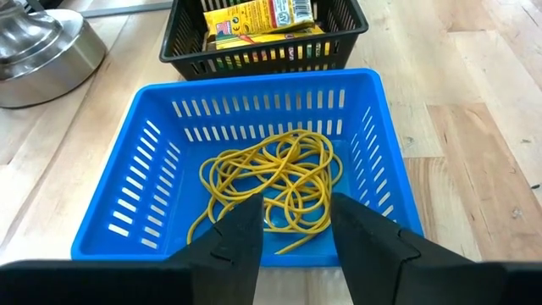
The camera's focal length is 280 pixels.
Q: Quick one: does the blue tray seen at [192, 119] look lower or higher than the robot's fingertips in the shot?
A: Higher
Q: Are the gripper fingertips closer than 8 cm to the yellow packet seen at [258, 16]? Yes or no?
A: No
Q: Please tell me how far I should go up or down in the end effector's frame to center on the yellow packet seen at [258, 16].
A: Up: 8.7 cm
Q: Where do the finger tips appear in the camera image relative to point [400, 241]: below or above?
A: Above
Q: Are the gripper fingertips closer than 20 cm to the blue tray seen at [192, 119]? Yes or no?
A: Yes
